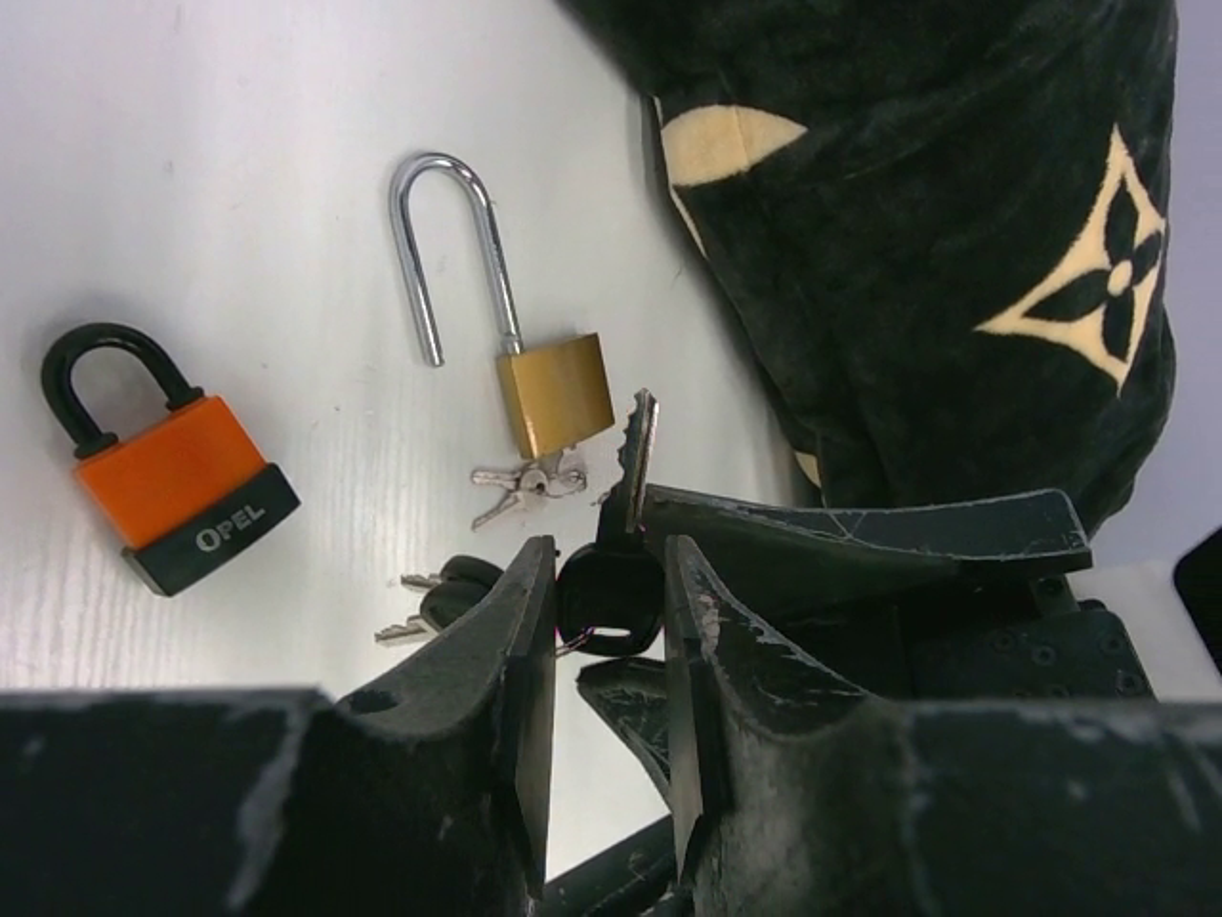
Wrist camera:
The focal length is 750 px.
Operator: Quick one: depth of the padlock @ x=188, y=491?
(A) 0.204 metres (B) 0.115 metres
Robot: A
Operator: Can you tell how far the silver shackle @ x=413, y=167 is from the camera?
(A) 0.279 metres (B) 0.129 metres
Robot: A
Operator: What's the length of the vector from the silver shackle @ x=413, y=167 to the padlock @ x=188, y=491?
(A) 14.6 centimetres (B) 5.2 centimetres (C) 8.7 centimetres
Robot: A
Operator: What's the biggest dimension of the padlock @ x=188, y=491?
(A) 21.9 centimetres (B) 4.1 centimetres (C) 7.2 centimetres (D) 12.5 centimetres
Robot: C
